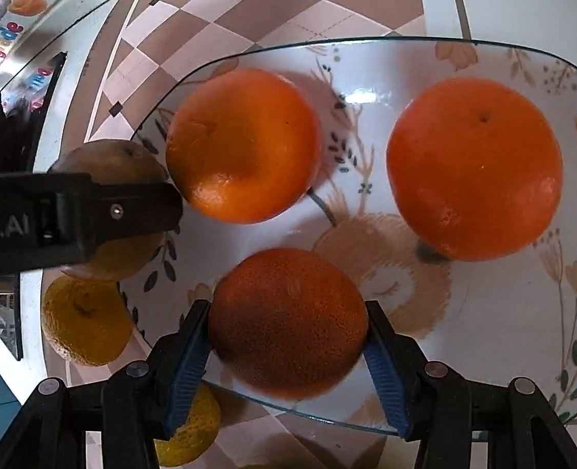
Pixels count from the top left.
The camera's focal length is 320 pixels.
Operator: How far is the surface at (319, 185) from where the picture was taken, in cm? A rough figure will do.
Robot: ~14 cm
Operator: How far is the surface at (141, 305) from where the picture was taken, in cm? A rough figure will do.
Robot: ~16 cm
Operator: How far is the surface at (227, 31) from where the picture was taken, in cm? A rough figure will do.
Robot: ~18 cm
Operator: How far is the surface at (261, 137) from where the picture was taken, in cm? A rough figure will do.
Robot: ~10 cm
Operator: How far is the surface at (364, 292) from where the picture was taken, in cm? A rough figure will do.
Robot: ~13 cm
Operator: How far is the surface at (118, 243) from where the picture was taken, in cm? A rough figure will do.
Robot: ~11 cm
